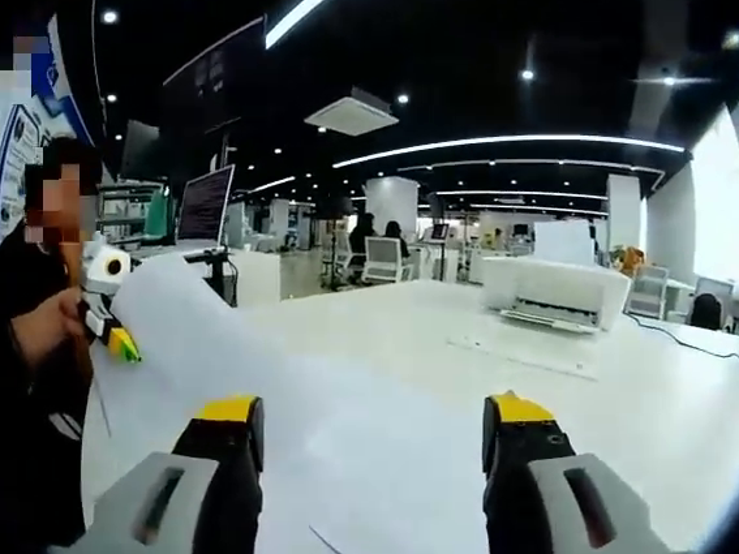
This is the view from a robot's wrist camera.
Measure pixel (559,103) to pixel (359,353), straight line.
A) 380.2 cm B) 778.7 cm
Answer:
A) 380.2 cm
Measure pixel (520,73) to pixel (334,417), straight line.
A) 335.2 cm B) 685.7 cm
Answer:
A) 335.2 cm
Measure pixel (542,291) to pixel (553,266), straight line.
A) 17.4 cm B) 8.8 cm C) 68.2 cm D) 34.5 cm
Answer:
B) 8.8 cm
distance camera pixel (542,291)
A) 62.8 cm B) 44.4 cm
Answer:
A) 62.8 cm
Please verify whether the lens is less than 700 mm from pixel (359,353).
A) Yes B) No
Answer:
A) Yes
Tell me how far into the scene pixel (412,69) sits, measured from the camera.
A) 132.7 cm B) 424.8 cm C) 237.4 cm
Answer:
C) 237.4 cm
